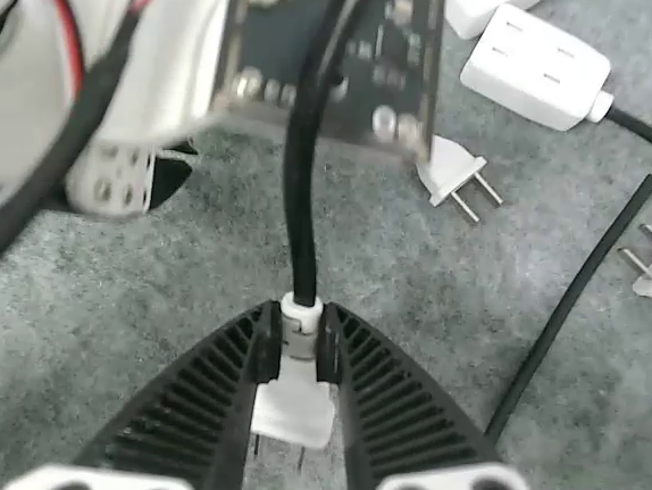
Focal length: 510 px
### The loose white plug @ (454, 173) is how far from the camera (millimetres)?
193 millimetres

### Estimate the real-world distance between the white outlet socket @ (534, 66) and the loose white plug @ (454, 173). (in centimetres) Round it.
5 centimetres

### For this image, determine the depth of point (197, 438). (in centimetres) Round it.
9 centimetres

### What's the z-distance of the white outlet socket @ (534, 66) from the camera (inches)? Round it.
8 inches

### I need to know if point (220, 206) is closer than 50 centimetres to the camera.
yes

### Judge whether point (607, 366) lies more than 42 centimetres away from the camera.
no

